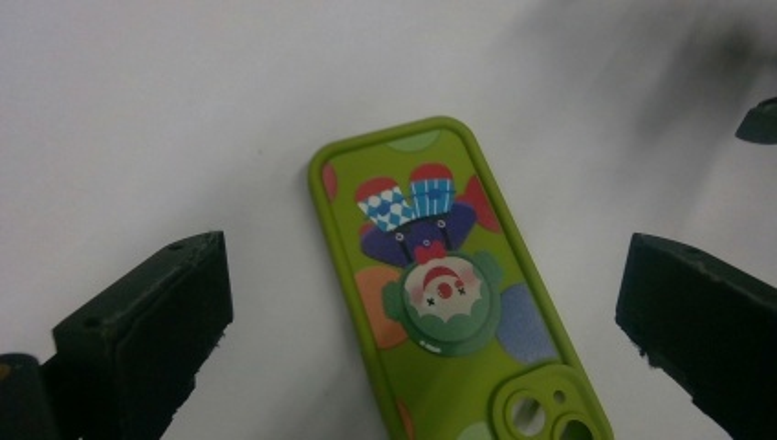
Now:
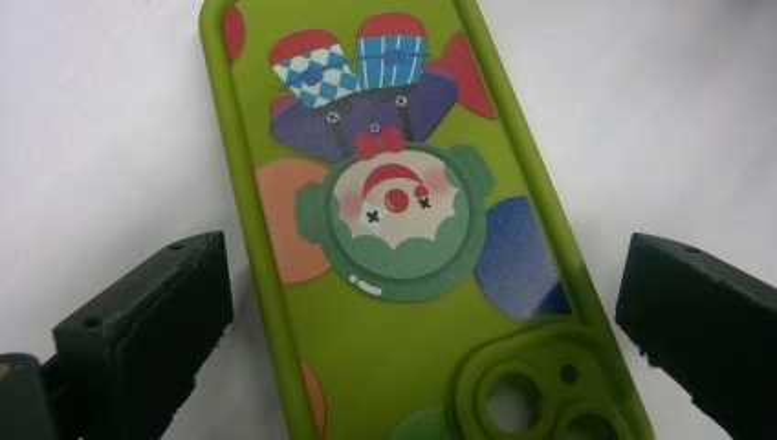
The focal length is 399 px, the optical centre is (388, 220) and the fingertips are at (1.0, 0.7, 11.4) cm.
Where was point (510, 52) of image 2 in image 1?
[505, 185]
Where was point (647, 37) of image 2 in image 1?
[590, 165]
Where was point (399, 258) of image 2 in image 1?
[450, 328]
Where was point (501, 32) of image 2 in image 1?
[497, 166]
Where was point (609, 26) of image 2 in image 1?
[565, 159]
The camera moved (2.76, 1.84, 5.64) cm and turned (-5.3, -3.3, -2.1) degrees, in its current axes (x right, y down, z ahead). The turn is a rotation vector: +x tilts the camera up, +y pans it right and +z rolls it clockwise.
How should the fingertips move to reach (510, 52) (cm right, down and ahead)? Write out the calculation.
Match in image 1: (505, 185)
Lens distortion: small
With the camera's turn undone = (505, 185) rotated by (5.3, 3.3, 2.1) degrees = (534, 151)
Parallax in y = 151 - 52 = 99 px
Pixels from centre = 151 - 220 = -69 px
Depth = (focal length * move down - pixels from centre * move ahead) / parallax = (399 * 1.84 - (-69) * 5.64) / 99 = (734.16 - (-389.16)) / 99 = 1123.32 / 99 = 11.3 cm
Right of the camera = (x - centre x) * depth / focal length = (510 - 388) * 11.3 / 399 = 3.5 cm
Down from the camera = (y - centre y) * depth / focal length = (52 - 220) * 11.3 / 399 = -4.8 cm
From the fingertips = (right, down, depth) - fingertips = (3.5, -4.8, 11.3) - (1.0, 0.7, 11.4) = (2.5, -5.5, -0.1) cm
Between the fingers? no
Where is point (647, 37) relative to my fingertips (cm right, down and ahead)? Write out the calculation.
Match in image 1: (590, 165)
Lens distortion: small
With the camera's turn undone = (590, 165) rotated by (5.3, 3.3, 2.1) degrees = (626, 133)
Parallax in y = 133 - 37 = 96 px
Pixels from centre = 133 - 220 = -87 px
Depth = (focal length * move down - pixels from centre * move ahead) / parallax = (399 * 1.84 - (-87) * 5.64) / 96 = (734.16 - (-490.68)) / 96 = 1224.84 / 96 = 12.8 cm
Right of the camera = (x - centre x) * depth / focal length = (647 - 388) * 12.8 / 399 = 8.3 cm
Down from the camera = (y - centre y) * depth / focal length = (37 - 220) * 12.8 / 399 = -5.9 cm
From the fingertips = (right, down, depth) - fingertips = (8.3, -5.9, 12.8) - (1.0, 0.7, 11.4) = (7.3, -6.6, 1.4) cm
Between the fingers? no
